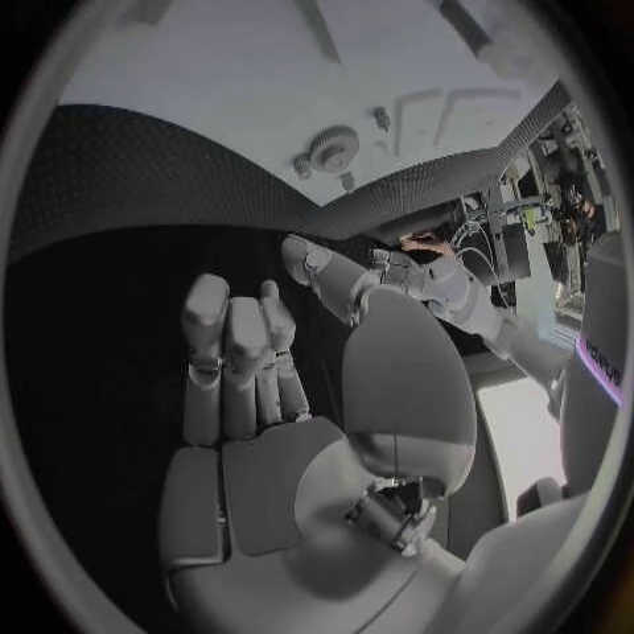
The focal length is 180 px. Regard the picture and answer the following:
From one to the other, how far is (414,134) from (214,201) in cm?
27.7

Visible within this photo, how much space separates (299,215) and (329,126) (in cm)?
23.2

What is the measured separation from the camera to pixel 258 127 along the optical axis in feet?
0.402

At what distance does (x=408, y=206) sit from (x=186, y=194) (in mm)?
625

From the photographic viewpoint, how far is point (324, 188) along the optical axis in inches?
10.96

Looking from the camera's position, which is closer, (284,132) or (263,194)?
(284,132)

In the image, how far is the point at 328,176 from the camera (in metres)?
0.245

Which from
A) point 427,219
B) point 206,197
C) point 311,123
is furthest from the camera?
point 427,219

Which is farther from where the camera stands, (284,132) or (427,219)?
(427,219)

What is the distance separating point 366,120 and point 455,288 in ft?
0.952

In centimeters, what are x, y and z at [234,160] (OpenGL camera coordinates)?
(-8.4, 13.6, -15.5)

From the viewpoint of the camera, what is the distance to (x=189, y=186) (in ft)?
0.514

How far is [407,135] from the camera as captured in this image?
6.45 inches

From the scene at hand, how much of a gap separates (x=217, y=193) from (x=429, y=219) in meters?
1.514

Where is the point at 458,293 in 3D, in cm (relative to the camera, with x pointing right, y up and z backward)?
(29.0, 3.6, -28.1)

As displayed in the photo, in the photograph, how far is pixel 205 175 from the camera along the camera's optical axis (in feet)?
0.506

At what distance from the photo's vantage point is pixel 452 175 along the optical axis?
302 mm

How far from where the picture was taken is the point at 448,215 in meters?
1.131

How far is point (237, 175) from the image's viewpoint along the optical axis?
0.179 meters

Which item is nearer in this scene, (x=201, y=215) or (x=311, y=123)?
(x=311, y=123)

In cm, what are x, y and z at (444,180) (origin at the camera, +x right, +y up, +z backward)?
(33.9, 28.1, -33.2)

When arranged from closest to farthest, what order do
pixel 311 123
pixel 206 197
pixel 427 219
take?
pixel 311 123 < pixel 206 197 < pixel 427 219

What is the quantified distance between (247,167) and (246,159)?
13 millimetres
